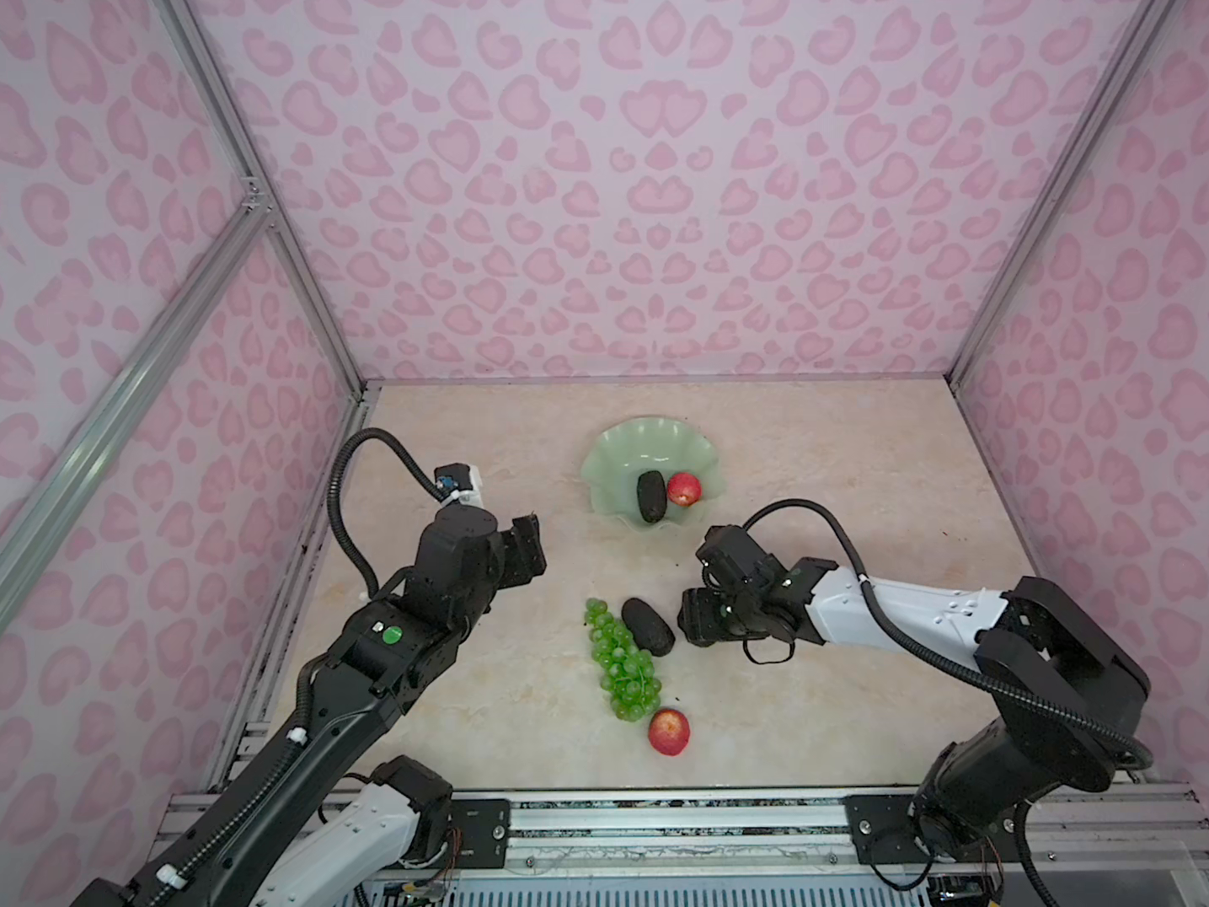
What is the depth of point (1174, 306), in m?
0.791
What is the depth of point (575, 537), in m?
1.012
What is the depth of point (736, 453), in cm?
112.1
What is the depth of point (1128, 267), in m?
0.861
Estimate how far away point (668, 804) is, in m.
0.780
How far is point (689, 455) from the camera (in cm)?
107.6
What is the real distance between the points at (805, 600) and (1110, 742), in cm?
25.0
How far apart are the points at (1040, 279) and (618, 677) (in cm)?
91.7
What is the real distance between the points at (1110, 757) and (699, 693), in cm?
49.4
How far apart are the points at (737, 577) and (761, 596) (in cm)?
3.5
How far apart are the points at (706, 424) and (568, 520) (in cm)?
32.2
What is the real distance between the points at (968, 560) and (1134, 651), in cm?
22.6
